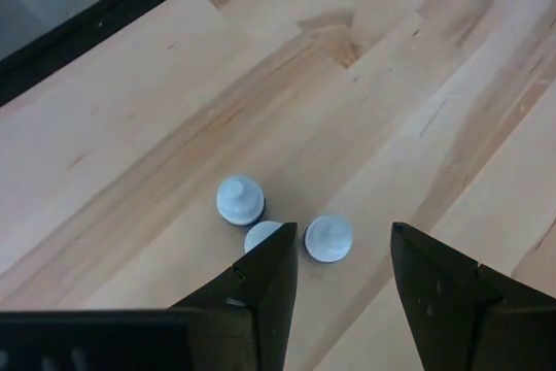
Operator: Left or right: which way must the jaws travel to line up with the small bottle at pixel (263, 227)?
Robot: left
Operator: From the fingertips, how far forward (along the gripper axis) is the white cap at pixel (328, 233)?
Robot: about 0.01 m
